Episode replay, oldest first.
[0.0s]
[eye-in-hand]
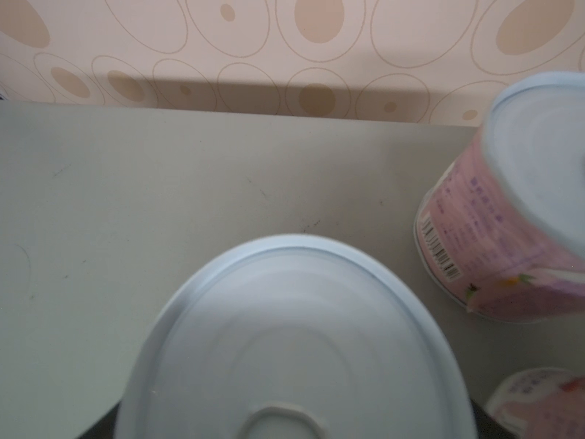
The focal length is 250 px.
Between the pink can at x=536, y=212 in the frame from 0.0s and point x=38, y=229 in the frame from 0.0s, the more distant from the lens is point x=38, y=229 in the frame from 0.0s.
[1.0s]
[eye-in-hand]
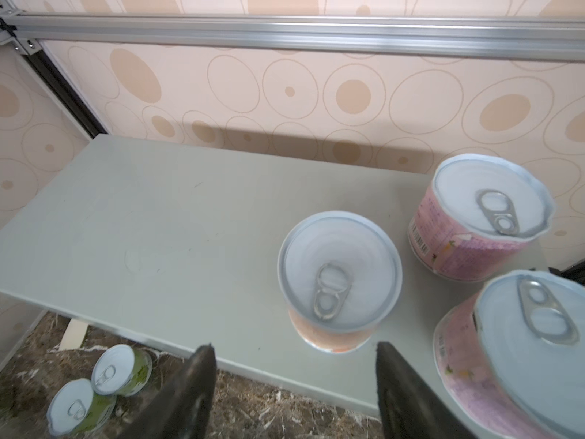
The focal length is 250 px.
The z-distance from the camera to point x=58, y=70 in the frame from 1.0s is 0.55 meters.
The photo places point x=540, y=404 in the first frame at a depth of 0.08 meters.
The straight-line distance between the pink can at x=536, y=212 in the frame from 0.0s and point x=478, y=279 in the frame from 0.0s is 0.04 meters.
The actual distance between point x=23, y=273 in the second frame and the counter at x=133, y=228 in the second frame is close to 0.10 meters.
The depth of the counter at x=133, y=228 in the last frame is 0.26 meters.
